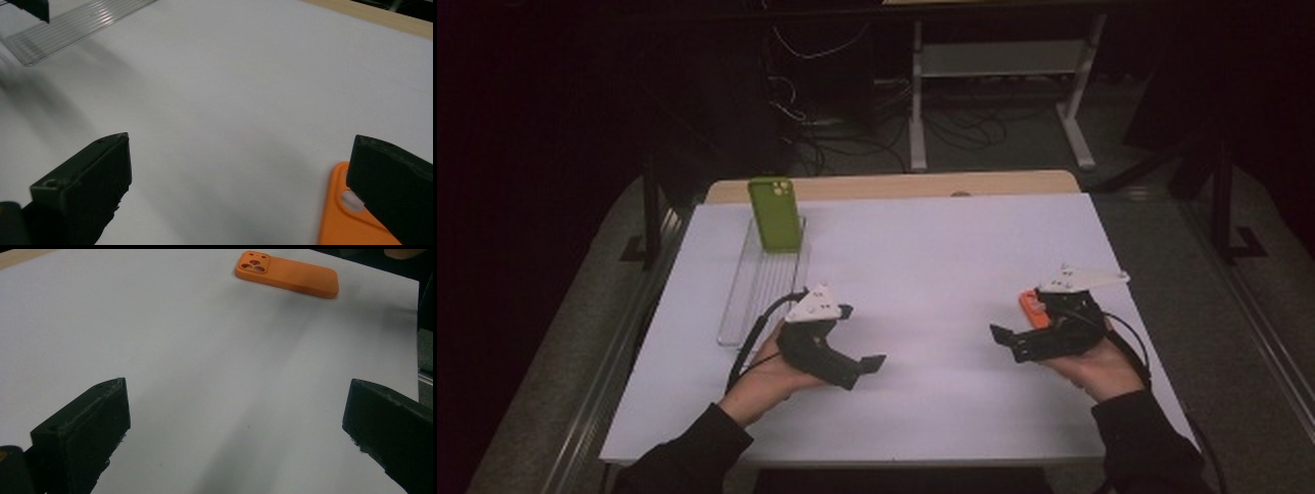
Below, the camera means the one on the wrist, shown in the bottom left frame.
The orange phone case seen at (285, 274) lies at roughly 330 millimeters from the camera.
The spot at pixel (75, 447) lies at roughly 61 millimeters from the camera.
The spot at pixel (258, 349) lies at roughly 242 millimeters from the camera.
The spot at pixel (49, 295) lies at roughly 267 millimeters from the camera.
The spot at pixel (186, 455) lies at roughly 166 millimeters from the camera.
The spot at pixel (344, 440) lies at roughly 186 millimeters from the camera.
